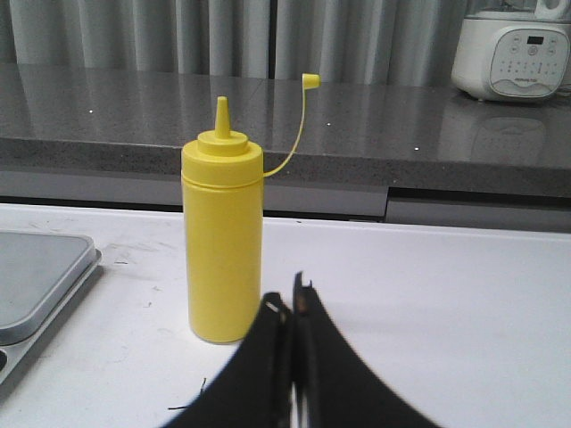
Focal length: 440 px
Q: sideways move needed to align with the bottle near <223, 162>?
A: 47 millimetres to the left to line up with the bottle near <223, 162>.
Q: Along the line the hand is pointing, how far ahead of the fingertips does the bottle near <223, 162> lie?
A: Approximately 204 millimetres.
